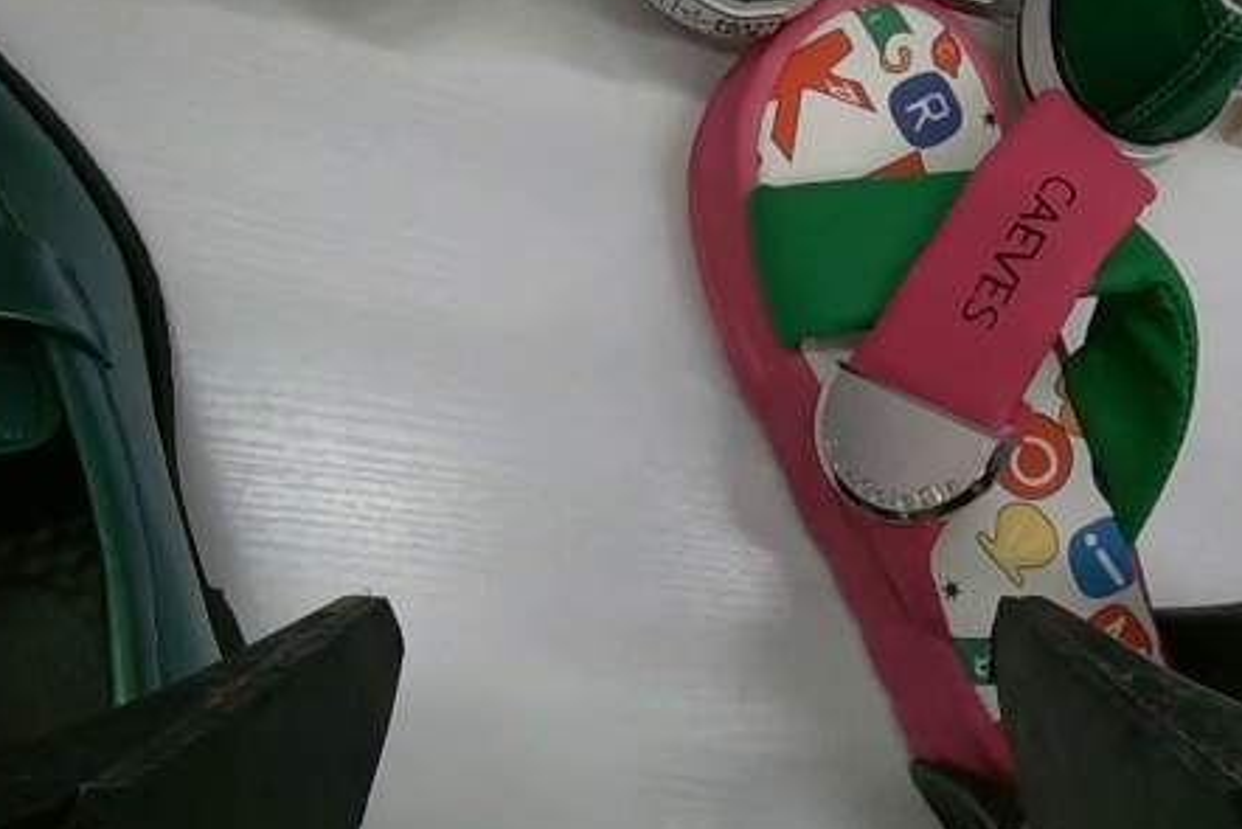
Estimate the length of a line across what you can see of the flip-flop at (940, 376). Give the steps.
Real size ~ 12.0 cm
Edges: (778, 452), (1173, 268)
Size in the image = sqrt((1173 - 778)**2 + (452 - 268)**2) = 436 px
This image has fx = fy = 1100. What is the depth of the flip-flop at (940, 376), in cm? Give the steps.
Distance = focal length * real size / size in the image = 1100 * 12.0 / 436 = 30.3 cm
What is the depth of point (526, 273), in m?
0.322
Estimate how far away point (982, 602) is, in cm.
30.6
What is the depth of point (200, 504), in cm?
29.1
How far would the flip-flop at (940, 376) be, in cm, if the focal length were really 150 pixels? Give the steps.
Distance = focal length * real size / size in the image = 150 * 12.0 / 436 = 4.1 cm
